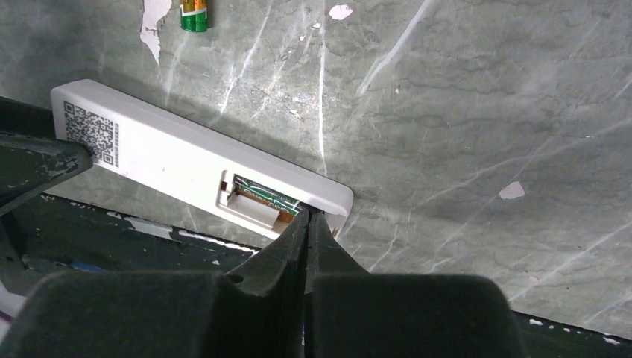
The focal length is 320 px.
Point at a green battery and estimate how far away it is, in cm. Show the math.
Location: (196, 24)
Edge pixels: (181, 16), (207, 16)
Span in the image = 207 − 181 = 26 px
True span ≈ 1.0 cm
Depth = focal length × true span / span in the image = 320 × 1.0 / 26 = 12.3 cm
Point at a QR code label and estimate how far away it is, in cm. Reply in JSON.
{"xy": [91, 130], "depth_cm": 15.1}
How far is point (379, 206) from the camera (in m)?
0.163
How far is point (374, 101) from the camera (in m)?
0.138
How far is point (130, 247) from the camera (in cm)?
22.5
